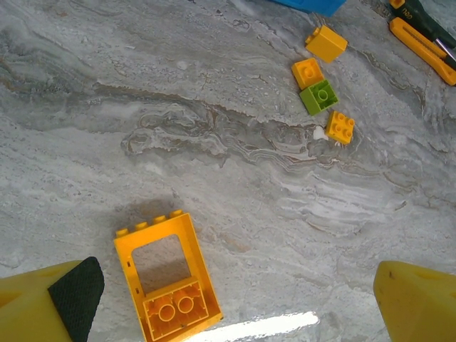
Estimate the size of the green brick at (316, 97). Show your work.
Physical size: about 3.9 cm
Endpoints: (305, 104), (332, 89)
Apparent size = sqrt((332 - 305)^2 + (104 - 89)^2) = 31 px
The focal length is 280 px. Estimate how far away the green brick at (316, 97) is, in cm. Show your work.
Distance = focal length * physical size / apparent size = 280 * 3.9 / 31 = 35.2 cm
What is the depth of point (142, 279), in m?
0.25
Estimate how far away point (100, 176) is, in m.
0.25
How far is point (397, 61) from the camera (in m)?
0.41
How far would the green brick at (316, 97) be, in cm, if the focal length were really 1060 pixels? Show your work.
Distance = focal length * physical size / apparent size = 1060 * 3.9 / 31 = 133.4 cm
